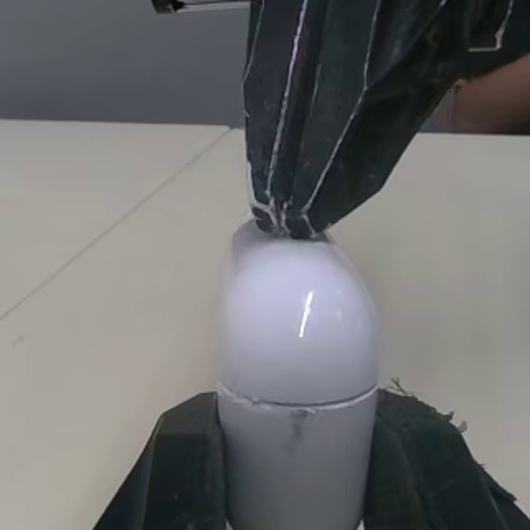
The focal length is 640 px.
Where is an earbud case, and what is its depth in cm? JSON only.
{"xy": [298, 413], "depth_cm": 7.3}
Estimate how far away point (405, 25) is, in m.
0.081
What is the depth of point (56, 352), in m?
0.297
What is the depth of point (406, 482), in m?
0.069
